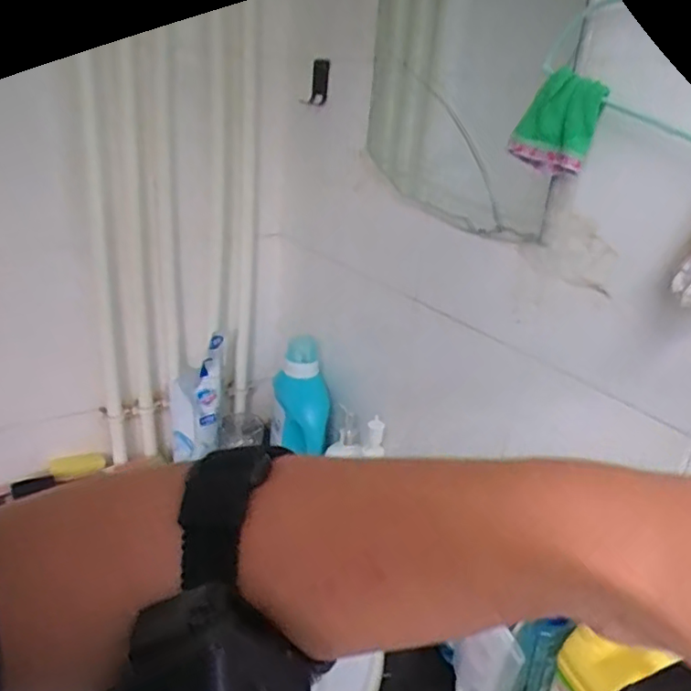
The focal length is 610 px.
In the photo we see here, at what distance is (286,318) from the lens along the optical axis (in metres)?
1.09

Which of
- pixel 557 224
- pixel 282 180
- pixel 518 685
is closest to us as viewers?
pixel 557 224

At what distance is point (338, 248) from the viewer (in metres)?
1.03

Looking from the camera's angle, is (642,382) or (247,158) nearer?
(642,382)

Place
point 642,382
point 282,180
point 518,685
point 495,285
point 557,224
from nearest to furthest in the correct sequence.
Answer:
1. point 642,382
2. point 557,224
3. point 518,685
4. point 495,285
5. point 282,180

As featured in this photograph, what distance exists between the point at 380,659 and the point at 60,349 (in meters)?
0.77

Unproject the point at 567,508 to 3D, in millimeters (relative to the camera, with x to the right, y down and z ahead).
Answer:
(56, 41, 154)

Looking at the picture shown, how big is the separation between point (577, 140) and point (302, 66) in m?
0.61

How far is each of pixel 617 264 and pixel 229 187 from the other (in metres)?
0.62

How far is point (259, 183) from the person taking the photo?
3.315 feet

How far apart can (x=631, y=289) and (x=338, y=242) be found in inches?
21.46

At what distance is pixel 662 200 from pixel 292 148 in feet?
2.18

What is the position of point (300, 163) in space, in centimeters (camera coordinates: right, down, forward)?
(-8.0, -32.2, 107.3)

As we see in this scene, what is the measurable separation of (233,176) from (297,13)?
27.2 centimetres

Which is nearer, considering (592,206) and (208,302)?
(592,206)

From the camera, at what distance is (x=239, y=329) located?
1.09 metres

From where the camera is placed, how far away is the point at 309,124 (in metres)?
1.03

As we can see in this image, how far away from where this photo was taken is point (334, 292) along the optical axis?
1.10 metres

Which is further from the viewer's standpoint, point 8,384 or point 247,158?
point 8,384

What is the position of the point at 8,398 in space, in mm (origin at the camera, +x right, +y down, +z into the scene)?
(-653, 104, 1177)

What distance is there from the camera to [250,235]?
1052mm

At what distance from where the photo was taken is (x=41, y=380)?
1.18 m

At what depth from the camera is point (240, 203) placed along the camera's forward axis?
0.99 m
